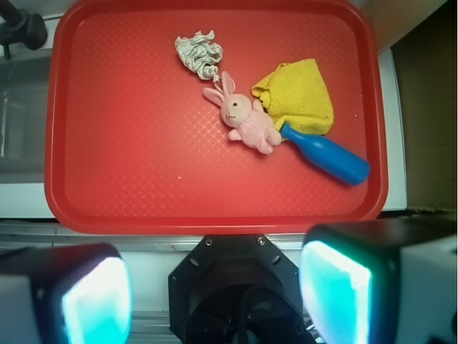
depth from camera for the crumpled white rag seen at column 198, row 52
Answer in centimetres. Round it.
Approximately 26 centimetres.
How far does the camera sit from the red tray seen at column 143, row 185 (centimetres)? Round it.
Approximately 29 centimetres.
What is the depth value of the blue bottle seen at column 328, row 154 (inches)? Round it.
Approximately 10 inches.
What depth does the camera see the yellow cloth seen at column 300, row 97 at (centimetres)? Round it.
Approximately 27 centimetres.
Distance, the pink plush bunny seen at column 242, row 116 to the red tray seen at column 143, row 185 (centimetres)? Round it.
Approximately 14 centimetres.
